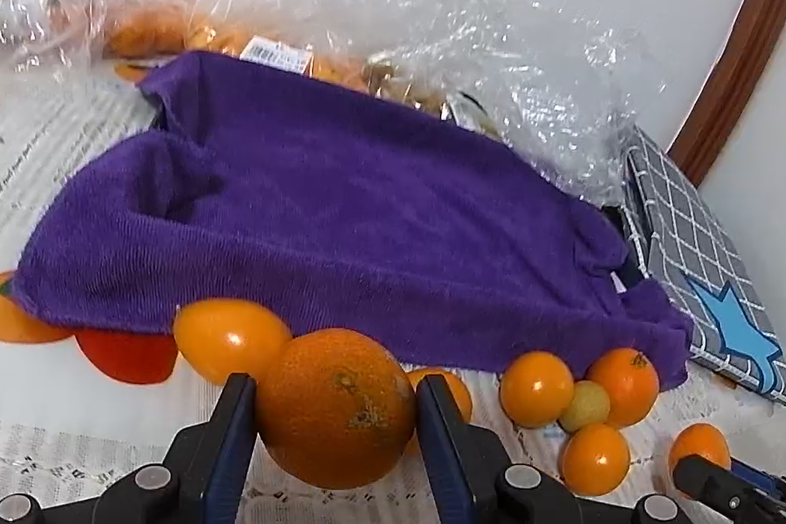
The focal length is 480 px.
[request] To tow the blue star closer to the centre of the photo, which side of it should the rope be tied to, right or left?
[reply] left
[request] In a depth map from this camera where larger values mean farther, would the orange seen at (337, 411) have a larger value than the blue star?
[reply] no
[request] Is the strip of image to the left of the blue star wider than the strip to its right?
[reply] yes
[request] Comparing closeness to the camera, which of these claims is accurate: the blue star is nearer or the orange seen at (337, 411) is nearer?
[reply] the orange is nearer
